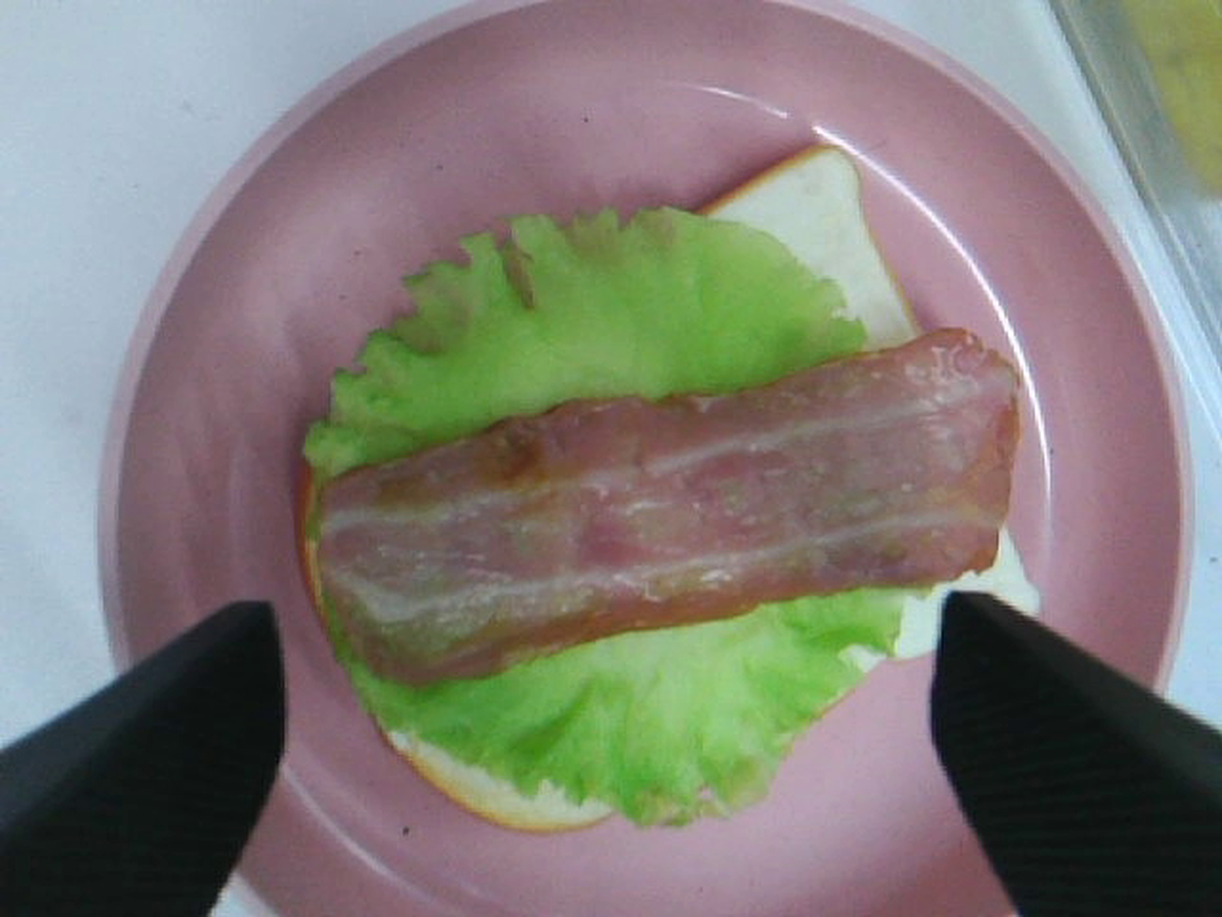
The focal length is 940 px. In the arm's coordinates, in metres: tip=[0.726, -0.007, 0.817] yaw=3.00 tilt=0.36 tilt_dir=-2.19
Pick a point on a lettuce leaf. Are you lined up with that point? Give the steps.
Lettuce leaf: pixel (673, 725)
Going straight down, the gripper lands at: (562, 593)
Gap right in the image: about 0.024 m
Gap up in the image: about -0.030 m
Image right, in the arm's axes = (cos(yaw), sin(yaw)) = (cos(3.00), sin(3.00)) = (-0.990, 0.141)
Image up, in the arm's axes = (-sin(yaw), cos(yaw)) = (-0.141, -0.990)
Move = gap right * image right + gap up * image up = 0.024 * (-0.990, 0.141) + (-0.030) * (-0.141, -0.990) = (-0.020, 0.033) m
Goal = tip + move = (0.726, -0.007) + (-0.020, 0.033) = (0.706, 0.026) m
Length of the move = sqrt((-0.020)^2 + 0.033^2) = 0.039 m
Lined up (within 0.02 m)? 0.039 >= 0.02, so no
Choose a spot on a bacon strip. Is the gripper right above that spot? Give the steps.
Bacon strip: pixel (587, 520)
Going straight down, the gripper lands at: (562, 593)
Gap right in the image: about 0.004 m
Gap up in the image: about 0.012 m
Image right, in the arm's axes = (cos(yaw), sin(yaw)) = (cos(3.00), sin(3.00)) = (-0.990, 0.141)
Image up, in the arm's axes = (-sin(yaw), cos(yaw)) = (-0.141, -0.990)
Move = gap right * image right + gap up * image up = 0.004 * (-0.990, 0.141) + 0.012 * (-0.141, -0.990) = (-0.006, -0.011) m
Goal = tip + move = (0.726, -0.007) + (-0.006, -0.011) = (0.720, -0.018) m
Length of the move = sqrt((-0.006)^2 + (-0.011)^2) = 0.013 m
Lined up (within 0.02 m)? 0.013 < 0.02, so yes
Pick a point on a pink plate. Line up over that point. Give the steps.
Pink plate: pixel (558, 109)
Going straight down, the gripper lands at: (562, 593)
Gap right in the image: about 0.002 m
Gap up in the image: about 0.089 m
Image right, in the arm's axes = (cos(yaw), sin(yaw)) = (cos(3.00), sin(3.00)) = (-0.990, 0.141)
Image up, in the arm's axes = (-sin(yaw), cos(yaw)) = (-0.141, -0.990)
Move = gap right * image right + gap up * image up = 0.002 * (-0.990, 0.141) + 0.089 * (-0.141, -0.990) = (-0.015, -0.088) m
Goal = tip + move = (0.726, -0.007) + (-0.015, -0.088) = (0.711, -0.095) m
Length of the move = sqrt((-0.015)^2 + (-0.088)^2) = 0.089 m
Lined up already (within 0.02 m)? 0.089 >= 0.02, so no
